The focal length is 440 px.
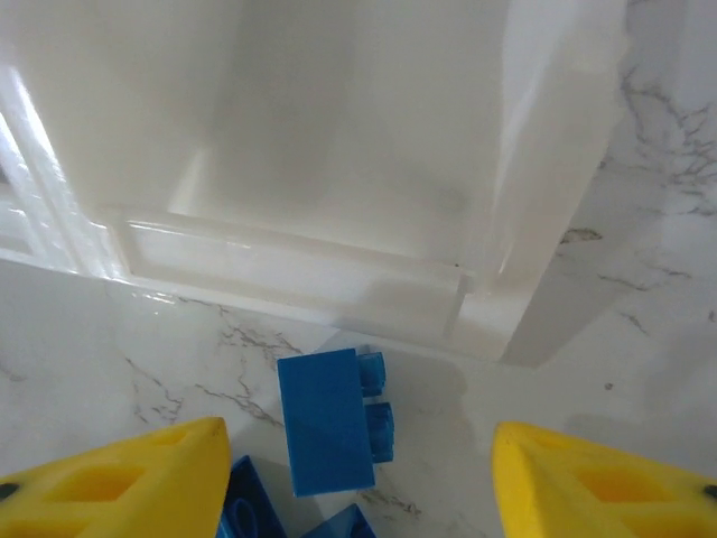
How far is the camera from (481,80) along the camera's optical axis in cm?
15.8

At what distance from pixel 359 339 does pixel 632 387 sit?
9.0 centimetres

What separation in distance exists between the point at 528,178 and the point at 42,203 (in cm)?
11.7

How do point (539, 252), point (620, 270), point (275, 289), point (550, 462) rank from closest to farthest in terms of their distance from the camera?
point (550, 462), point (539, 252), point (275, 289), point (620, 270)

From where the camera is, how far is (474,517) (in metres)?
0.140

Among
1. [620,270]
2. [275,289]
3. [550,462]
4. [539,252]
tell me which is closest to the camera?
[550,462]

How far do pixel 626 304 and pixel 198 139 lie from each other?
0.518ft

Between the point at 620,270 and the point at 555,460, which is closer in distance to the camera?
the point at 555,460

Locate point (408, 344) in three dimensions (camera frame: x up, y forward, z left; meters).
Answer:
(-0.024, 0.149, -0.017)

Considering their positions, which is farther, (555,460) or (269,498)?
(269,498)

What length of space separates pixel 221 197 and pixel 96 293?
2.30 inches

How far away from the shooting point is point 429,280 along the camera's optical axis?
0.107 metres

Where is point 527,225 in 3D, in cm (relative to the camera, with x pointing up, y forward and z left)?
(0.9, 8.8, -3.4)

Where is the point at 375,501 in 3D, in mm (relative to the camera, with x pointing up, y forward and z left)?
(-75, 143, -6)

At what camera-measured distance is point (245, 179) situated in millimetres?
160

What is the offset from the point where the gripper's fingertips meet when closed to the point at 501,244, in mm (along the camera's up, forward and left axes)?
(42, 4, -31)

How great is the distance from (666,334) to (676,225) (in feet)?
0.121

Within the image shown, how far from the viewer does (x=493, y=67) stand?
0.159 metres

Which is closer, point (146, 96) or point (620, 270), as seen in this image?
point (146, 96)

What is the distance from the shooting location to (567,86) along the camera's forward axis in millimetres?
77

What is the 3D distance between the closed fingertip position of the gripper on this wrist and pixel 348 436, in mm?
10

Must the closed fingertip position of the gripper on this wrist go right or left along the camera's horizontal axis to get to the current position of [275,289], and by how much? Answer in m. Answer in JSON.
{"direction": "left", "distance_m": 0.023}

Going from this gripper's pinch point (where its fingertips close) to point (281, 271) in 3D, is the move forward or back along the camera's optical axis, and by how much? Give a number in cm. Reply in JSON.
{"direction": "forward", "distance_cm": 2.2}

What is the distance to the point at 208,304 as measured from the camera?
0.158 meters

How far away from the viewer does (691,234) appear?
0.146 metres

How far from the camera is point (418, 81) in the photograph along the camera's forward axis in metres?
0.160

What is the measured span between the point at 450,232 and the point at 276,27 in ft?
0.337
